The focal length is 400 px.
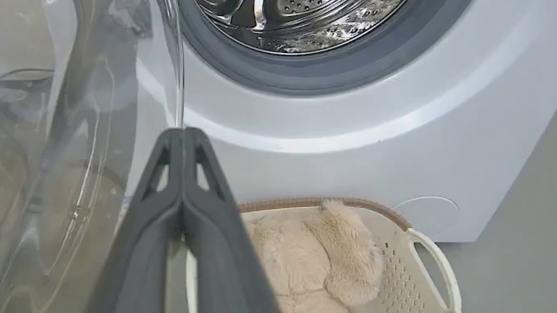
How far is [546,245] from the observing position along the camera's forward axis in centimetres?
77.8

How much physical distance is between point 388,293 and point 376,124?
235mm

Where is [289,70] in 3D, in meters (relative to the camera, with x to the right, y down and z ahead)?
(0.012, -0.107, 0.493)

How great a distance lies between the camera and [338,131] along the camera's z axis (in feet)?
1.803

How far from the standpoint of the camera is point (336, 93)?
0.513 metres

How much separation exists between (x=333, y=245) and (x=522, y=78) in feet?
0.967

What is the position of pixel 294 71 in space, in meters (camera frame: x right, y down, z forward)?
(0.018, -0.106, 0.495)

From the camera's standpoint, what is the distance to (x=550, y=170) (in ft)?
3.014

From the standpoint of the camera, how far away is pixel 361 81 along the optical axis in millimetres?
505

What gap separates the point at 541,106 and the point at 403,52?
190 mm

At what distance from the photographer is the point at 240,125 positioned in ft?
1.737

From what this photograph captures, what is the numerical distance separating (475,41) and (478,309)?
410 millimetres

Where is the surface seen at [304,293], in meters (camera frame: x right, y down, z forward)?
(0.028, 0.168, 0.522)

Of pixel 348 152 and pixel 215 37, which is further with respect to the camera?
pixel 348 152

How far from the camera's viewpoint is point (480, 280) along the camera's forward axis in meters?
0.713

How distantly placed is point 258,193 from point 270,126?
11.2 centimetres

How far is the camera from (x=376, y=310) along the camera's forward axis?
606 millimetres

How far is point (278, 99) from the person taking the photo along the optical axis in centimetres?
51.0

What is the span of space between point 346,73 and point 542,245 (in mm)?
517
